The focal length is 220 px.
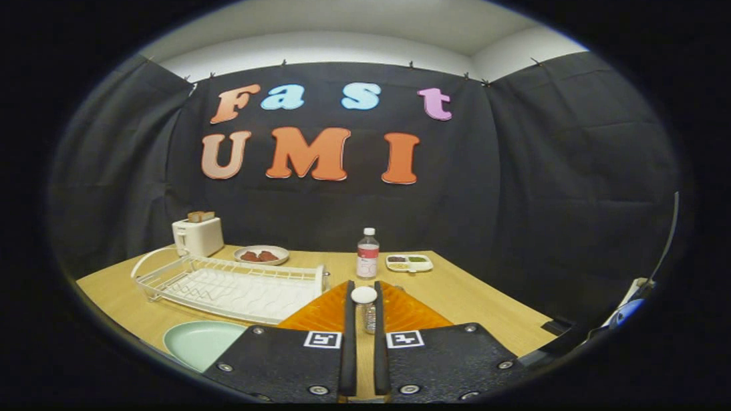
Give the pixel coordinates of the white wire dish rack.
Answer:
(234,285)

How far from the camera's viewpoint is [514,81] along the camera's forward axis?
0.69m

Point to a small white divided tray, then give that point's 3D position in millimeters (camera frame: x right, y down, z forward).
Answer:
[408, 262], at (148, 223, 712)

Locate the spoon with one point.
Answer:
[364, 296]

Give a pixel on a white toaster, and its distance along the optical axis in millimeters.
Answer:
(197, 235), 567 millimeters

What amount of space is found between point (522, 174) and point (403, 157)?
0.54m

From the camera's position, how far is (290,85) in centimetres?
83.0

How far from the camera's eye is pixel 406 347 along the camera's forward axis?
0.205 ft

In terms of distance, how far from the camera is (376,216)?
0.88 metres

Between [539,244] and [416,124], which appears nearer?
[539,244]

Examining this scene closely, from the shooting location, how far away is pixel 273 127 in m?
0.83

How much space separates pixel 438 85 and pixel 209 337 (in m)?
1.30

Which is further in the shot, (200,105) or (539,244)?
(200,105)

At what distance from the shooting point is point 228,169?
2.704ft

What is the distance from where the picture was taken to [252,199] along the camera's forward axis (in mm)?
835

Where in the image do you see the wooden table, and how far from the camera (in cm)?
[458, 292], 48.5 cm

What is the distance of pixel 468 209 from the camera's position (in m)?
0.91

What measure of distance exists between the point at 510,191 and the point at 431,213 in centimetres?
40.0

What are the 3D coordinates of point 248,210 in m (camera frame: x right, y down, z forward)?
(-0.496, 0.022, 0.835)

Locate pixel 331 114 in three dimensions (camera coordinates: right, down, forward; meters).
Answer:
(-0.140, -0.444, 0.850)

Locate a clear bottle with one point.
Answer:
(366, 252)

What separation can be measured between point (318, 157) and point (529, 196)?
0.90 metres

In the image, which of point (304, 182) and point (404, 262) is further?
point (304, 182)
